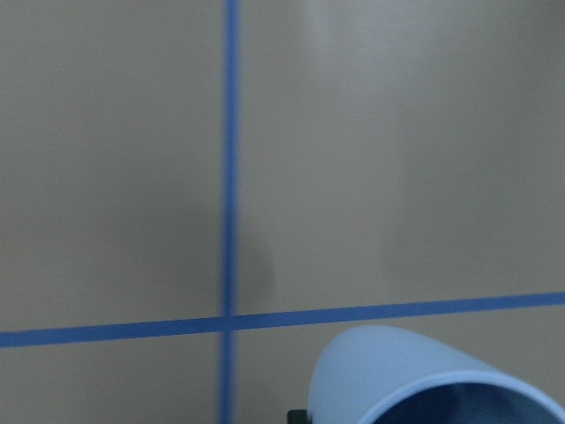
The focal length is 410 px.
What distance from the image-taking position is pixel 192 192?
0.291 m

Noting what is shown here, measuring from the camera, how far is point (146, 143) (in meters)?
0.289

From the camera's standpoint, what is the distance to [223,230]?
29.1 cm

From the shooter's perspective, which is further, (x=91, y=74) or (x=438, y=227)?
(x=438, y=227)

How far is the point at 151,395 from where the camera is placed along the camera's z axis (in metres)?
0.273

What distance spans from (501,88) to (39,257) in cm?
37.5

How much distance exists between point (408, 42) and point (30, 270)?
324 mm

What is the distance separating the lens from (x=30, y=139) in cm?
27.6

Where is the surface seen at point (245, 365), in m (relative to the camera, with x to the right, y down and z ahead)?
(-0.026, 0.105, 0.286)

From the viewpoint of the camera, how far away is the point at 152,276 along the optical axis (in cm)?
28.1

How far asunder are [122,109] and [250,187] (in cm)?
10.5

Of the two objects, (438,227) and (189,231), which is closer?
(189,231)

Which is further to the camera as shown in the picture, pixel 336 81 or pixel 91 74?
pixel 336 81

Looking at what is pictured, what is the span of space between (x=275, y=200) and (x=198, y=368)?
0.420ft

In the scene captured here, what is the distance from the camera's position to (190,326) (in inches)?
11.06

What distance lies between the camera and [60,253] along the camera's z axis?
0.896ft

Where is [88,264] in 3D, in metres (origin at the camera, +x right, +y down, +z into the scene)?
(-0.130, 0.034, 0.275)

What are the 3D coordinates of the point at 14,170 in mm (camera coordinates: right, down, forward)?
(-179, -30, 273)

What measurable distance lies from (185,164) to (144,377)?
0.483 ft

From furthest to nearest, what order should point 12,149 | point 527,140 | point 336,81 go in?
point 527,140
point 336,81
point 12,149

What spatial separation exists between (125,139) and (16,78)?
83 mm

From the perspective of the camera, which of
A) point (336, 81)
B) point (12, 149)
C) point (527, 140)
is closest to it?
point (12, 149)

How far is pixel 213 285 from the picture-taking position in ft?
0.941
